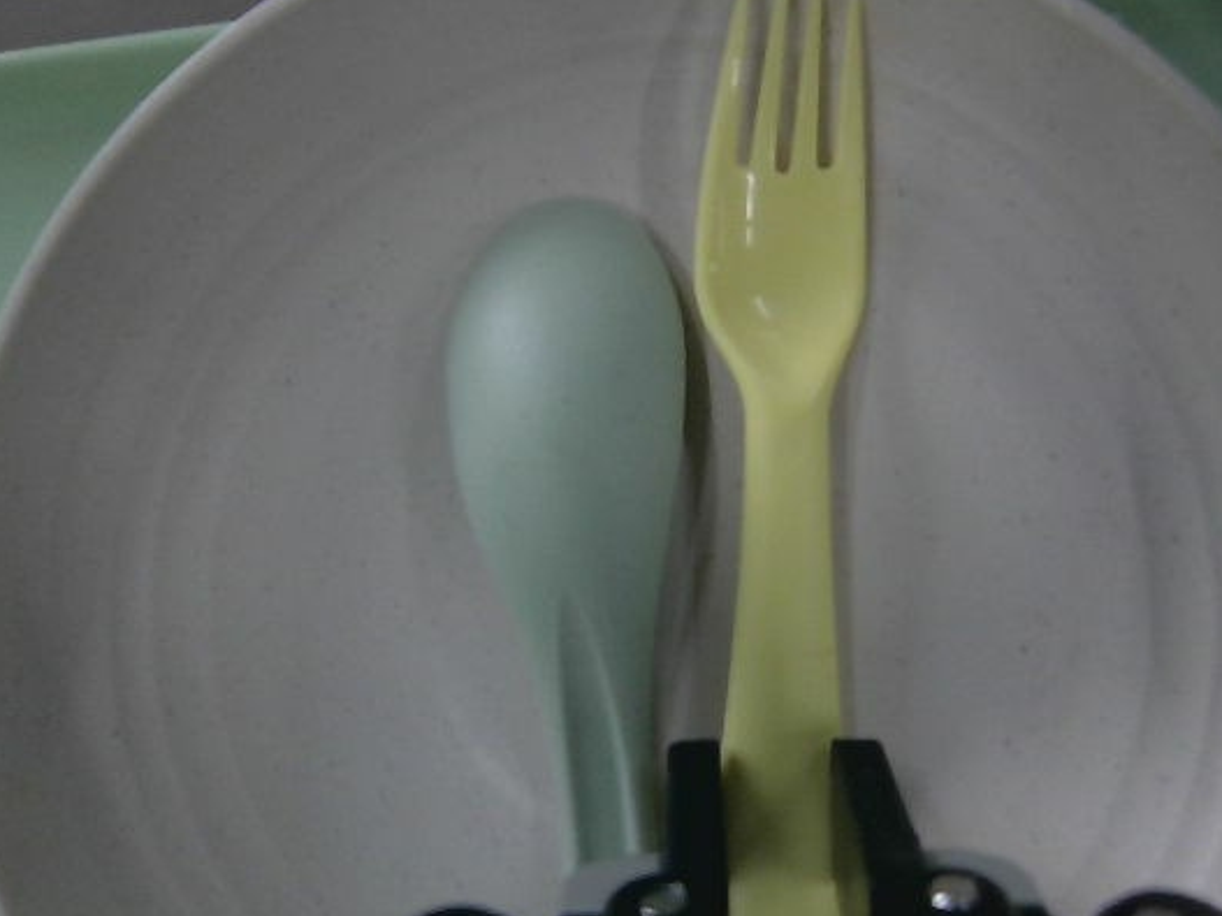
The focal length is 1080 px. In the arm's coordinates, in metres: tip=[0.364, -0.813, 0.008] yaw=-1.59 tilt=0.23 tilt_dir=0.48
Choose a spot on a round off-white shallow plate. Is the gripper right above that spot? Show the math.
Round off-white shallow plate: at (251, 731)
Going straight down, the gripper lands at: (775, 810)
Offset right in the picture ≈ -0.083 m
Offset up in the picture ≈ 0.011 m
Picture right, in the arm's axes = (cos(yaw), sin(yaw)) = (cos(-1.59), sin(-1.59)) = (-0.019, -1.000)
Picture up, in the arm's axes = (-sin(yaw), cos(yaw)) = (1.000, -0.019)
Move = offset right × picture right + offset up × picture up = -0.083 × (-0.019, -1.000) + 0.011 × (1.000, -0.019) = (0.013, 0.083) m
Target = tip + move = (0.364, -0.813) + (0.013, 0.083) = (0.377, -0.730) m
Length of the move = √(0.013² + 0.083²) = 0.084 m
Lined up (within 0.02 m)? 0.084 ≥ 0.02, so no
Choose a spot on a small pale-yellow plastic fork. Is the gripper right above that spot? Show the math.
Small pale-yellow plastic fork: at (780, 223)
Going straight down, the gripper lands at: (775, 810)
Offset right in the picture ≈ 0.003 m
Offset up in the picture ≈ 0.087 m
Picture right, in the arm's axes = (cos(yaw), sin(yaw)) = (cos(-1.59), sin(-1.59)) = (-0.019, -1.000)
Picture up, in the arm's axes = (-sin(yaw), cos(yaw)) = (1.000, -0.019)
Move = offset right × picture right + offset up × picture up = 0.003 × (-0.019, -1.000) + 0.087 × (1.000, -0.019) = (0.087, -0.005) m
Target = tip + move = (0.364, -0.813) + (0.087, -0.005) = (0.451, -0.818) m
Length of the move = √(0.087² + (-0.005)²) = 0.087 m
Lined up (within 0.02 m)? 0.087 ≥ 0.02, so no
